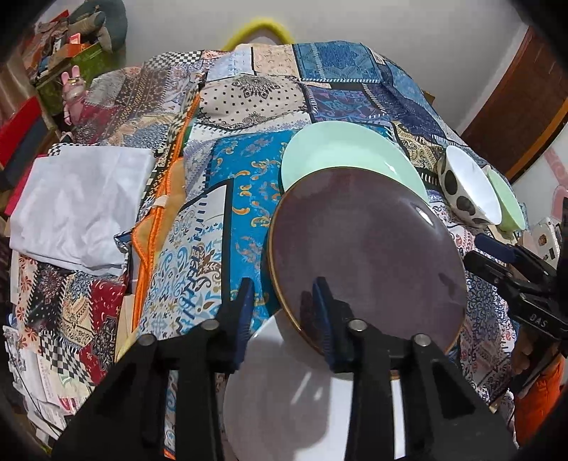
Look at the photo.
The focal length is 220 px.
Q1. distance the spot at 151,151 and the spot at 222,207
Report lengths in centimetres. Digits only.
A1. 30.9

Q2. Which is the far one, the spot at 372,128 or the spot at 313,76?
A2. spot at 313,76

Q3. Please tell me the depth of the spot at 129,150 as seen from the camera. Report lengths in centimetres. Digits only.
A3. 34.1

Q4. The spot at 295,345 and the spot at 151,151: which one is nearer to the camera?
A4. spot at 295,345

Q5. distance camera the spot at 222,207
Report lengths in centimetres. Digits only.
A5. 19.1

